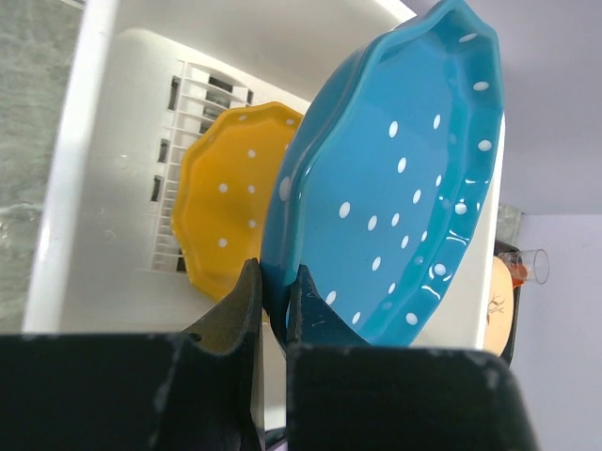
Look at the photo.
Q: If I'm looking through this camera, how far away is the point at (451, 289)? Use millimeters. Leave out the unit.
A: 356
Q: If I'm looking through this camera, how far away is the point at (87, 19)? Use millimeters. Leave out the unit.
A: 143
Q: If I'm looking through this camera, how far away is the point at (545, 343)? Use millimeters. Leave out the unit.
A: 735
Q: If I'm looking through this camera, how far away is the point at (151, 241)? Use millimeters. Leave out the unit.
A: 296
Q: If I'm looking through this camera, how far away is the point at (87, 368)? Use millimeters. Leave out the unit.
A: 32
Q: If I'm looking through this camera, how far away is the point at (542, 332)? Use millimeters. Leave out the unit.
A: 742
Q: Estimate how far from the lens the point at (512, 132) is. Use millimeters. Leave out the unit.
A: 451
